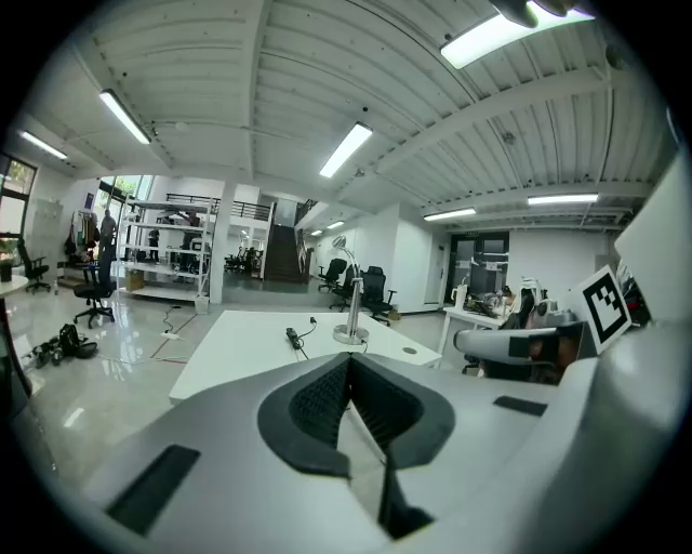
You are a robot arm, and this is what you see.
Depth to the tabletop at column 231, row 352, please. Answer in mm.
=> 409 mm
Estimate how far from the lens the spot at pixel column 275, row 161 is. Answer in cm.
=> 249.9 cm
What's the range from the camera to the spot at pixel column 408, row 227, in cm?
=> 375.2 cm
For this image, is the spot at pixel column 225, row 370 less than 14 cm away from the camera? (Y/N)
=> N
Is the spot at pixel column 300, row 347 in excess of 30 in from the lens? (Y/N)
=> N
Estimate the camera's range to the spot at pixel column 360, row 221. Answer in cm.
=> 481.1 cm
